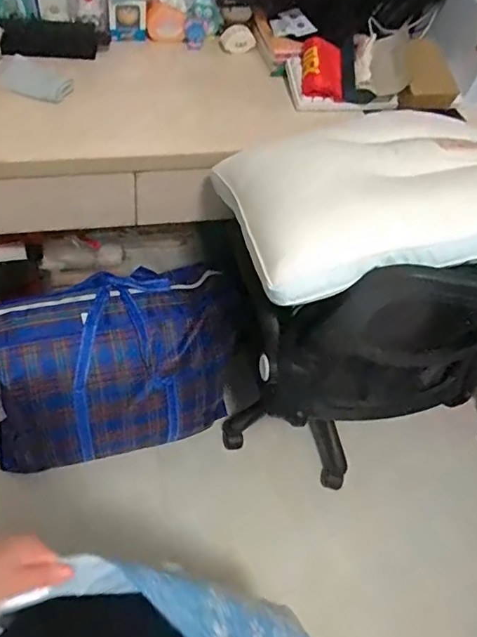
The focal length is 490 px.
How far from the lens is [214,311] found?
3.718 ft

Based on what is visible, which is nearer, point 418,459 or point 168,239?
point 168,239

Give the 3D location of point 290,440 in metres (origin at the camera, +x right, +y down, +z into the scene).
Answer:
(0.140, 0.345, 1.401)

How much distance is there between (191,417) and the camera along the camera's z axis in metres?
1.209

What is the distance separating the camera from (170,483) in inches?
51.62

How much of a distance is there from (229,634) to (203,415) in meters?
0.708

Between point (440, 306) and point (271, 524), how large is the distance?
0.757m

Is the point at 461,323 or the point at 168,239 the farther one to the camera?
the point at 168,239

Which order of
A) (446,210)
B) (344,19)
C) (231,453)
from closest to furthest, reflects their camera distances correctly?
(446,210) < (344,19) < (231,453)

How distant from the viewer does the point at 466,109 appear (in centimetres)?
112.3

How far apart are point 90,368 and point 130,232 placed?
38.8 centimetres

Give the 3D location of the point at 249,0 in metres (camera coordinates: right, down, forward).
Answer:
(0.018, -0.672, 1.073)

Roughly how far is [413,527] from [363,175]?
48.08 inches

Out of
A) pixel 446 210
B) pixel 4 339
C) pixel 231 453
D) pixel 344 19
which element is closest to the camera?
pixel 446 210

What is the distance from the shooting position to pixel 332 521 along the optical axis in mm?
1356

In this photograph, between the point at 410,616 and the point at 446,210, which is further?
the point at 410,616

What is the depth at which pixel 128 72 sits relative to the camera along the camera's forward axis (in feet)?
3.351

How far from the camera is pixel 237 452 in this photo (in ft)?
4.499

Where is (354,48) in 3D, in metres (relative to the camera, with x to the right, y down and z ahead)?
(0.231, -0.548, 1.056)

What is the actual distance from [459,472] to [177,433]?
0.925m

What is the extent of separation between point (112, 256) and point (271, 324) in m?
0.498

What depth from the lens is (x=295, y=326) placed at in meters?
0.974

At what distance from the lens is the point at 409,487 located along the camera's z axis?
1604mm
